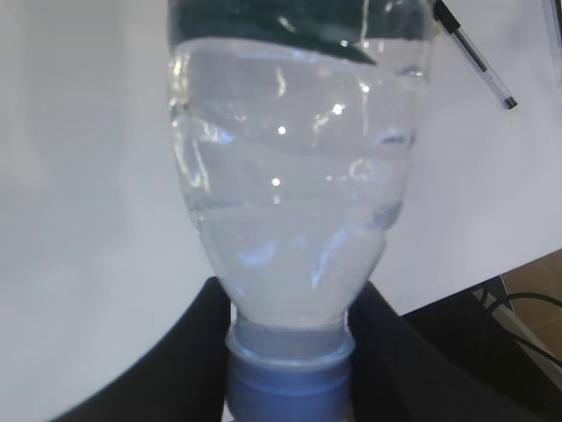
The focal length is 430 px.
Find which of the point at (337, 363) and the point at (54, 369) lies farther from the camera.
the point at (54, 369)
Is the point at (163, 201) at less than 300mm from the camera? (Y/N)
N
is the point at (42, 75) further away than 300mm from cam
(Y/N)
Y
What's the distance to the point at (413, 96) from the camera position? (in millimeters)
374mm
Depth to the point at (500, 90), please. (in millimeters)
382mm
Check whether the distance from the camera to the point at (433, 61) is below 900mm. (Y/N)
Y
